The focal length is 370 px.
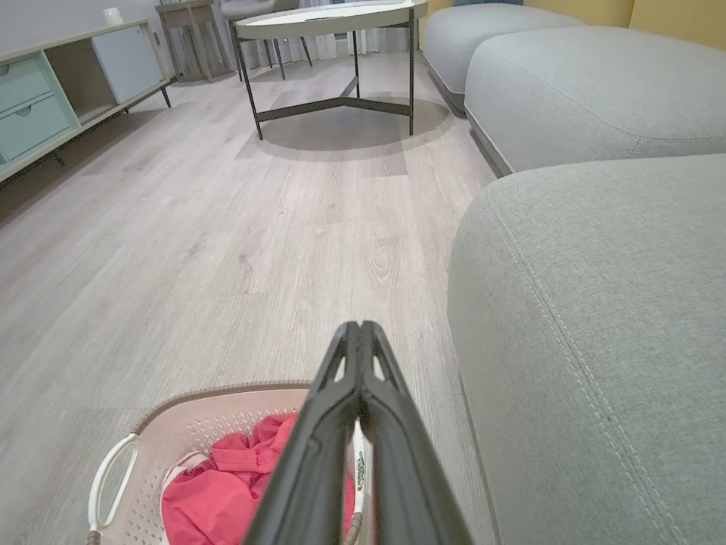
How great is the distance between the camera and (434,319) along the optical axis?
76.5 cm

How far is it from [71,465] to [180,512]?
29.2 centimetres

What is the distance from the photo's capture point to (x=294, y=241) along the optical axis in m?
1.052

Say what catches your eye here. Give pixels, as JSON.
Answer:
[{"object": "round metal-legged table", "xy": [336, 19]}]

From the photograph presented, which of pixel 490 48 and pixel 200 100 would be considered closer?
pixel 490 48

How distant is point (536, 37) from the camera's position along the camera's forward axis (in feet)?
3.788

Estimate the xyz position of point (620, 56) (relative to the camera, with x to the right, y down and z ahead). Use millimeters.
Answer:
(594, -498, 851)

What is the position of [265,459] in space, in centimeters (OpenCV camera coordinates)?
(-13.1, 25.0, 49.7)

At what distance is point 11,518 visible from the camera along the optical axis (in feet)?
1.770

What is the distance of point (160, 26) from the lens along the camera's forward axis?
295.5 centimetres

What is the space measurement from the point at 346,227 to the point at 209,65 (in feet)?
9.592

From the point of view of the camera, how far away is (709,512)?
192 mm

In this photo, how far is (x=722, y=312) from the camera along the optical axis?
27.0cm

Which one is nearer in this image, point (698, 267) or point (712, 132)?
point (698, 267)

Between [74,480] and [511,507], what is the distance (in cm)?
65.1

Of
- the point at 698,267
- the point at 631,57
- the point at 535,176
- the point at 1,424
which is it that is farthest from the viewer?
the point at 631,57

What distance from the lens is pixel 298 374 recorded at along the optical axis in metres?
0.692

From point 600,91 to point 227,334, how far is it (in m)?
0.895
